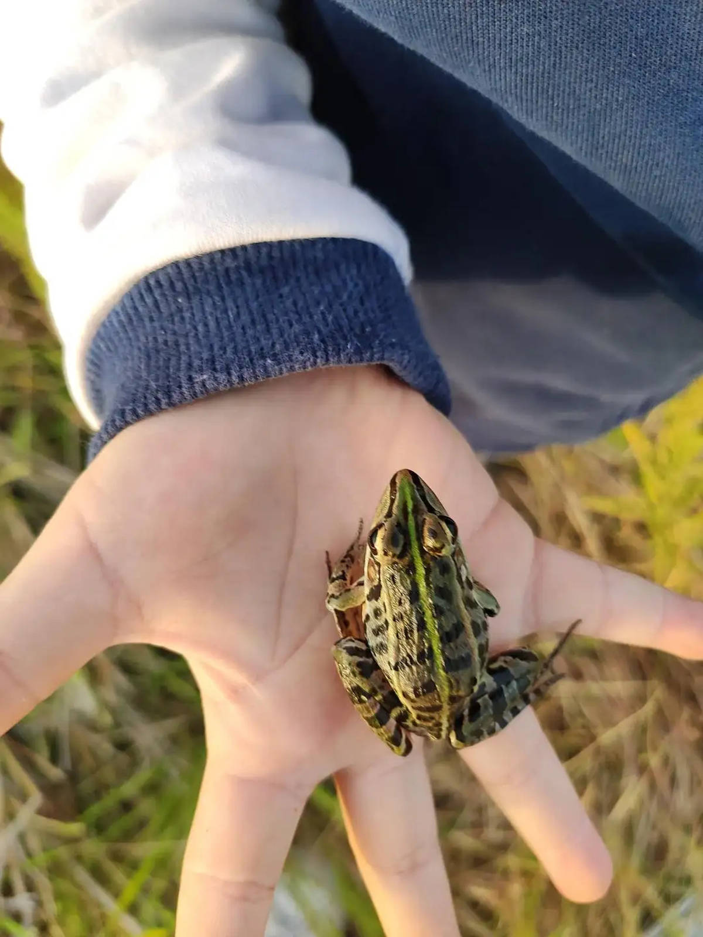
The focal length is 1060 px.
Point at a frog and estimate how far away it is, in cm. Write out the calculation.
Position in the image: (424, 629)
Endpoints: (379, 502), (474, 741)
Size in pixels = √((474 - 379)² + (741 - 502)²) = 257 px
True size ≈ 5.3 cm
Distance from the camera = focal length · true size / size in pixels = 1060 · 5.3 / 257 = 21.9 cm
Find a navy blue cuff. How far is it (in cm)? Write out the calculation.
Position in the image: (255, 328)
Endpoints: (86, 359), (410, 300)
Size in pixels = √((410 - 86)² + (359 - 300)²) = 329 px
True size ≈ 5.8 cm
Distance from the camera = focal length · true size / size in pixels = 1060 · 5.8 / 329 = 18.7 cm
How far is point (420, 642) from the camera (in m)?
0.22
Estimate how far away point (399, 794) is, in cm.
21.6
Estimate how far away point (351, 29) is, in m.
0.21
